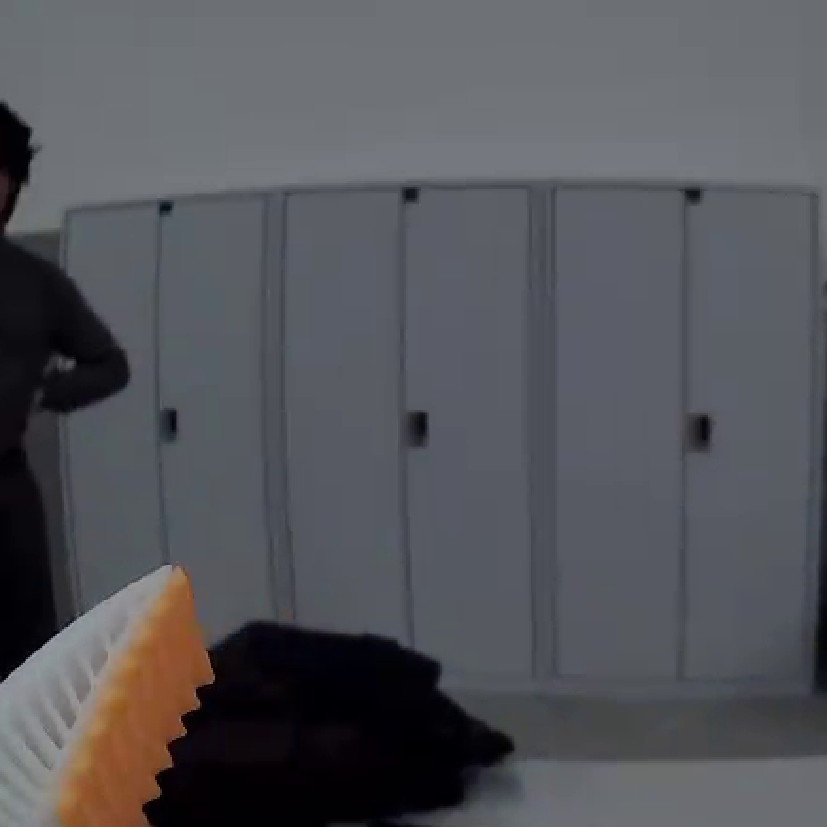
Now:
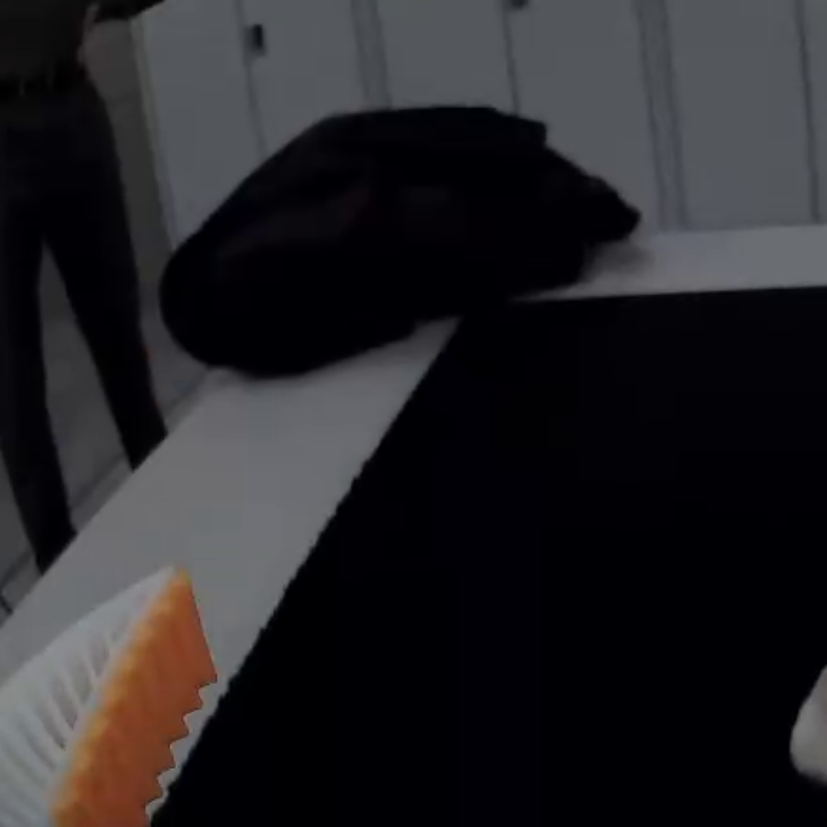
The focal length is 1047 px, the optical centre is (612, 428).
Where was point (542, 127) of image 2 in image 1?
[436, 667]
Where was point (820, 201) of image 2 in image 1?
[684, 660]
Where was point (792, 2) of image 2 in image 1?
[677, 469]
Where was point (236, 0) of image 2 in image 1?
[156, 386]
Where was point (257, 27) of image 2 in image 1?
[172, 412]
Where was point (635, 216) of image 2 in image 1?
[510, 745]
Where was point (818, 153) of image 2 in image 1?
[686, 615]
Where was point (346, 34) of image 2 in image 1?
[255, 442]
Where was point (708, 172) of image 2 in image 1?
[580, 627]
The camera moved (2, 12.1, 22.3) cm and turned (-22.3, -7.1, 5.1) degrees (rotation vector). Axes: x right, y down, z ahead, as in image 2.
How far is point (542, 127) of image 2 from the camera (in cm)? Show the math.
In image 1: (436, 667)
Lens distortion: too large to triangulate
Estimated depth ≈ 104.6 cm
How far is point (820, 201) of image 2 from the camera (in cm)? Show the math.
In image 1: (684, 660)
Lens distortion: too large to triangulate
Estimated depth ≈ 352.0 cm
